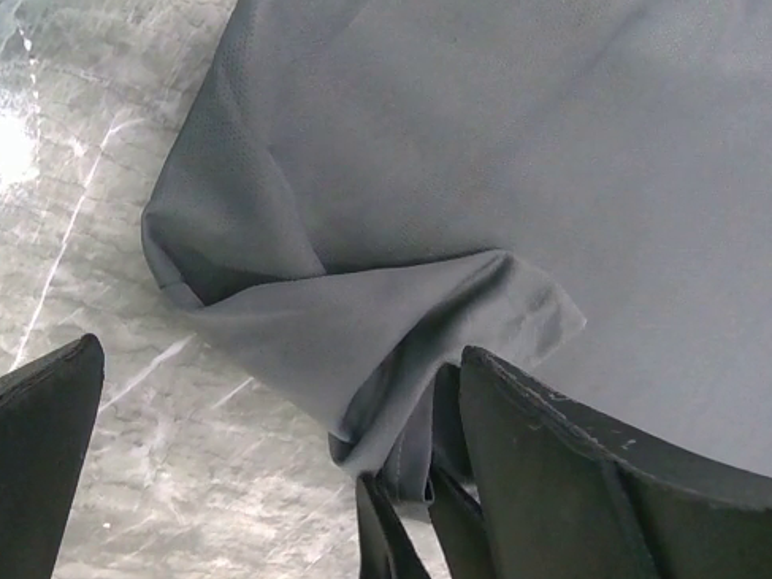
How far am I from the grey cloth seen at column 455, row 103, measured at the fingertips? roughly 113 mm
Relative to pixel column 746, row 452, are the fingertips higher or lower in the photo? higher
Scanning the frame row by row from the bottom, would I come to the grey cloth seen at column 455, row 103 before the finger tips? no
